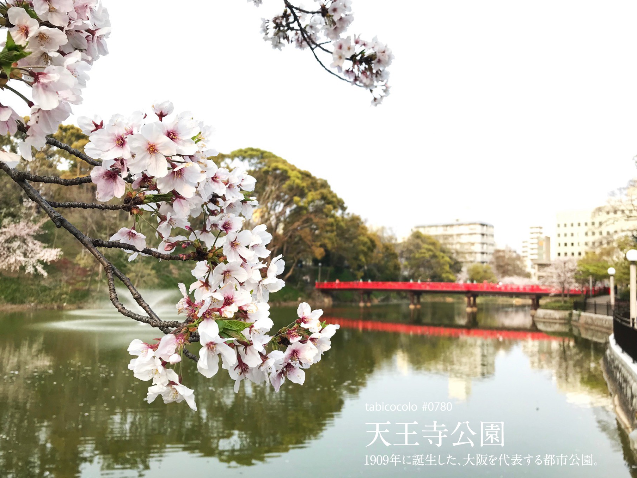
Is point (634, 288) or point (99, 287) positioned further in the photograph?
point (99, 287)

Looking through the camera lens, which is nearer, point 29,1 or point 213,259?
point 29,1

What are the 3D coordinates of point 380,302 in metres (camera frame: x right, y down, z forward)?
(4.30, 4.40, 34.19)

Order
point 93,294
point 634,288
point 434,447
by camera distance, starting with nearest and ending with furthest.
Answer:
point 434,447
point 634,288
point 93,294

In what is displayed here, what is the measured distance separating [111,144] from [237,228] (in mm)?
373

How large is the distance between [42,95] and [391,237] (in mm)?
42059

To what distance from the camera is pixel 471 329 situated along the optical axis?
19143 millimetres

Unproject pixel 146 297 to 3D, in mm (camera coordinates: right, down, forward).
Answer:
(-7866, 2696, 22482)

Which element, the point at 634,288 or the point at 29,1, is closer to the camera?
the point at 29,1

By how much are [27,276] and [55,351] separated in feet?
36.9

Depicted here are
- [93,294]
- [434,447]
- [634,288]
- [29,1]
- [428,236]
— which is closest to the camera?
[29,1]

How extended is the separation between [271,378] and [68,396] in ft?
25.8

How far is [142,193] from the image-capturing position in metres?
1.06

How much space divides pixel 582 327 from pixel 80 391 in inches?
717

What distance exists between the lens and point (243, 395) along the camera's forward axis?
813cm

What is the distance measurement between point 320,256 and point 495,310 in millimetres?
13316

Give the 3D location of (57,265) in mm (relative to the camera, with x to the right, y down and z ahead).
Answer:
(-11512, 1149, 21607)

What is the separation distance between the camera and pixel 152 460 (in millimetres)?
5466

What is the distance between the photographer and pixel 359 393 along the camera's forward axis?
8.57 meters

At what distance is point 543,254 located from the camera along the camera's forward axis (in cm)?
7148

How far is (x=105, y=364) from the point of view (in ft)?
32.3

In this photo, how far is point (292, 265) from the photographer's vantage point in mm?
26807

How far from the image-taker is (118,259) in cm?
2267
